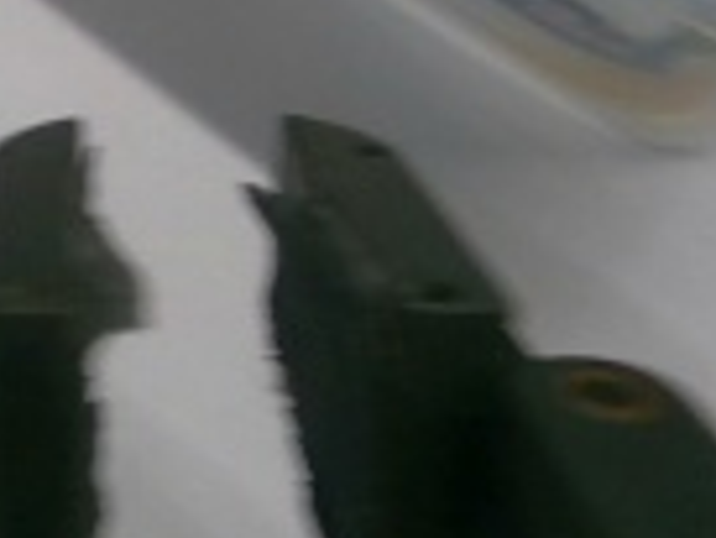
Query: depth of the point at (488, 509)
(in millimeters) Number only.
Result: 81
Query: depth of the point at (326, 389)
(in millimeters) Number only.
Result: 90
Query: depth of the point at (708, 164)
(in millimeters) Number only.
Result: 182
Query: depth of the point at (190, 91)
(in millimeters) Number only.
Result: 174
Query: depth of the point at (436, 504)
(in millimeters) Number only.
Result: 82
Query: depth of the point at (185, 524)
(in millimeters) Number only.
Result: 150
